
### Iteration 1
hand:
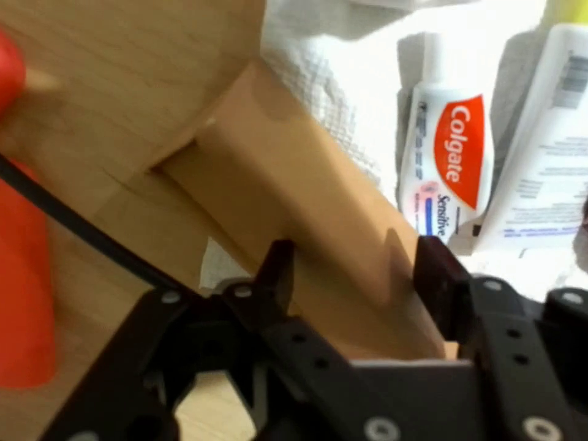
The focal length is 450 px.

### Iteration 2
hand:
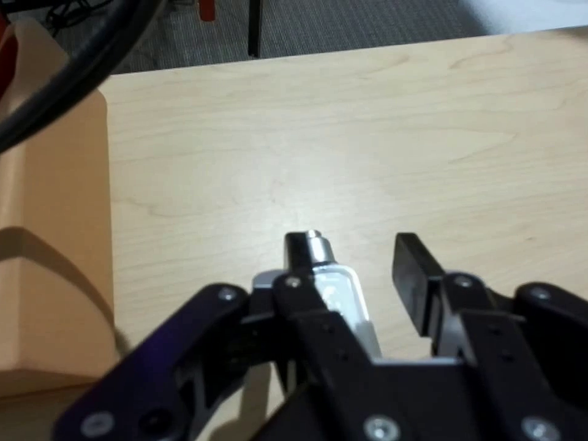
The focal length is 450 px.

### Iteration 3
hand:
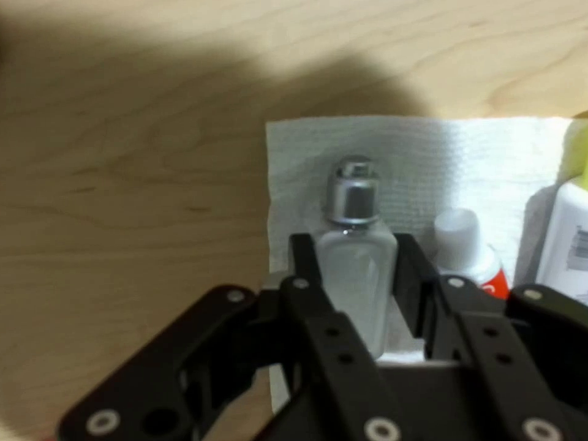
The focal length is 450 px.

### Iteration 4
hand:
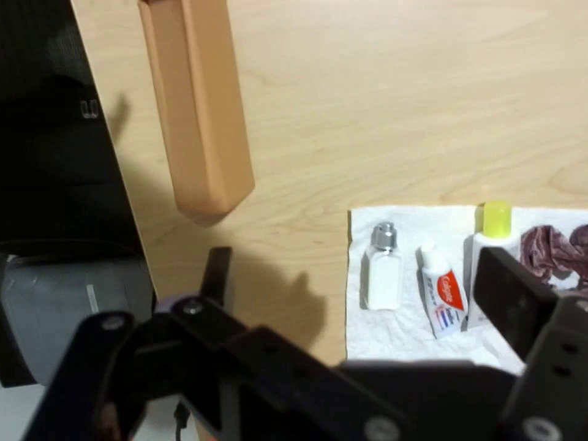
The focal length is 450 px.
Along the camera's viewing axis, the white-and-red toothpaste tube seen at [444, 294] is 41.5 cm out.
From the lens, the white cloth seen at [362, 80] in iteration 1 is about 18.6 cm away.
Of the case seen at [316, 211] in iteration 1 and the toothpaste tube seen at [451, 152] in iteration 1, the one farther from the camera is the toothpaste tube.
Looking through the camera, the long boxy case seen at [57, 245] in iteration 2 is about 17.7 cm away.
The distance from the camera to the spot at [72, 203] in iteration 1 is 19.4 cm.
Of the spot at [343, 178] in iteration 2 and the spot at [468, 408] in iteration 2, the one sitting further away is the spot at [343, 178] in iteration 2.
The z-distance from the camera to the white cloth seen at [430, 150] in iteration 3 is 17.0 cm.
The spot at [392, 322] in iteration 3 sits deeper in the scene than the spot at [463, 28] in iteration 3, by 5.0 cm.
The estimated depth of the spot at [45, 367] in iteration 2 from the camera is 14.8 cm.
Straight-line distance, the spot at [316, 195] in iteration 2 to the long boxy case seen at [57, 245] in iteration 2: 13.5 cm.
